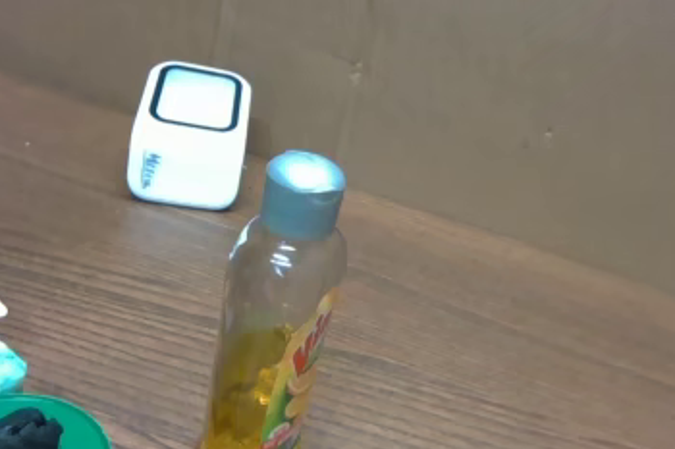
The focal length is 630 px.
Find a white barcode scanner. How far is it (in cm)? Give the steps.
Pixel: (189, 130)
Opposite edges: (134, 126), (243, 143)
Size in the image = √((243 − 134)² + (143 − 126)²) = 110 px
Physical size ≈ 8.6 cm
Distance from the camera = focal length × physical size / size in the image = 630 × 8.6 / 110 = 49.3 cm
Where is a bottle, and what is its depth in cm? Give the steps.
Pixel: (288, 255)
Opposite edges: (223, 318), (320, 342)
Size in the image = √((320 − 223)² + (342 − 318)²) = 100 px
Physical size ≈ 4.0 cm
Distance from the camera = focal length × physical size / size in the image = 630 × 4.0 / 100 = 25.2 cm
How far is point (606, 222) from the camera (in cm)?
61.2
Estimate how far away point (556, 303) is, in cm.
53.9
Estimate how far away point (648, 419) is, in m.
0.43
